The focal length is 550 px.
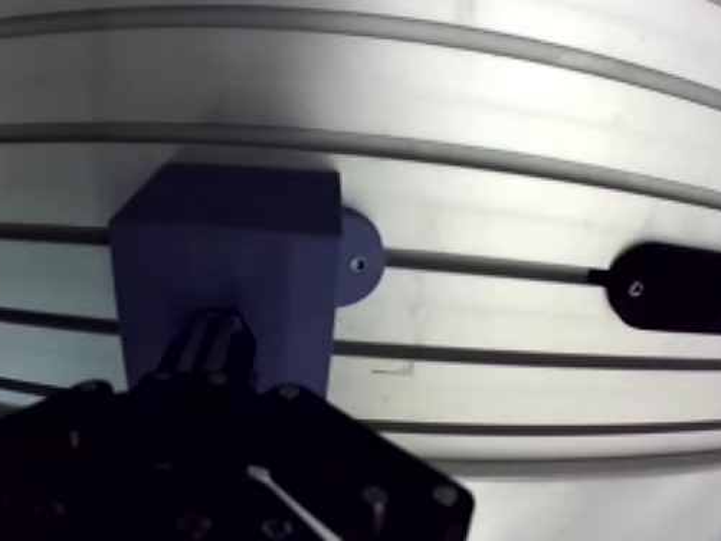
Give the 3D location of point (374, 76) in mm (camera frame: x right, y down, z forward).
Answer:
(6, -77, 210)

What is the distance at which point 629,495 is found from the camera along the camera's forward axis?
318 mm

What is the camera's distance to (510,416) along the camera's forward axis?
0.29 meters

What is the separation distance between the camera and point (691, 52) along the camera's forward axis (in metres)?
0.21

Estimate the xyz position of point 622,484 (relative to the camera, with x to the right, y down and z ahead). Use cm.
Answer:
(17.4, 13.7, 31.2)

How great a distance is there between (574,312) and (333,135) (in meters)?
0.15

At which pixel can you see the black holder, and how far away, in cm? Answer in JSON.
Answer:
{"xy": [685, 288], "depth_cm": 24.0}

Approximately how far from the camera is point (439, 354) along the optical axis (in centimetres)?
27.7

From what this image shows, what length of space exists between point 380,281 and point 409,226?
1.16 inches

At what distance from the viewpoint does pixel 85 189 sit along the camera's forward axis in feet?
0.73

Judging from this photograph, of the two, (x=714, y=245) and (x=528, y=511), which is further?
(x=528, y=511)

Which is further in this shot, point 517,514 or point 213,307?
point 517,514

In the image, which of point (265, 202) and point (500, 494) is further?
point (500, 494)

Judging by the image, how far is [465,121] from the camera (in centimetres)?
22.0

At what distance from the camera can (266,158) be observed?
223 mm

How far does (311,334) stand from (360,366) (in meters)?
0.10

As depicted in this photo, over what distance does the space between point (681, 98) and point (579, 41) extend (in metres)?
0.06

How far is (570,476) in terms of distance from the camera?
1.010 feet
